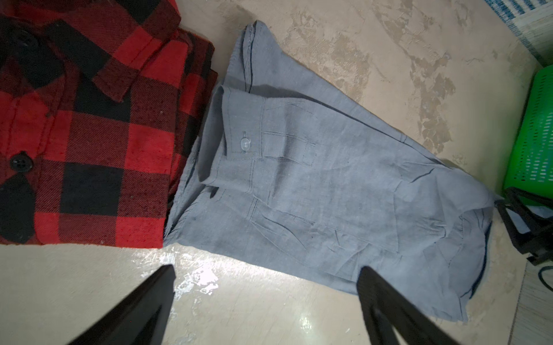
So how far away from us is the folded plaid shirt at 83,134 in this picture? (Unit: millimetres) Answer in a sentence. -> The distance from the camera to the folded plaid shirt at 83,134 is 152 mm.
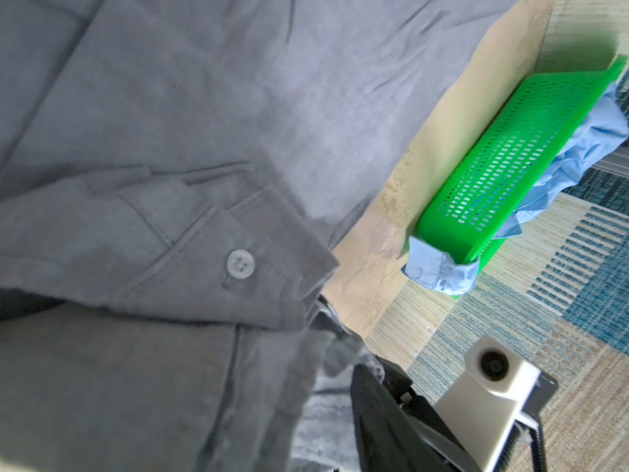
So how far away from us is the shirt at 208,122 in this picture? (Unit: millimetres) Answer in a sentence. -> The distance from the camera to the shirt at 208,122 is 118 mm.
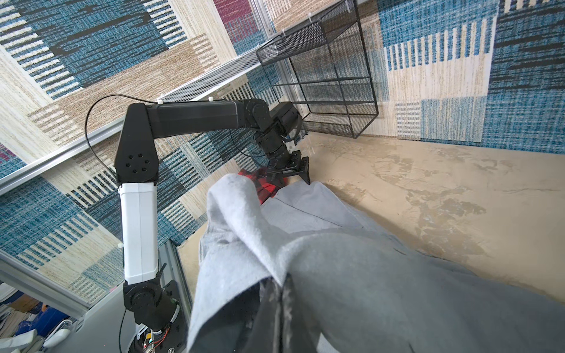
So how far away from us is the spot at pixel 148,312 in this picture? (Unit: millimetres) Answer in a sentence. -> The distance from the camera to the spot at pixel 148,312 is 399 mm.
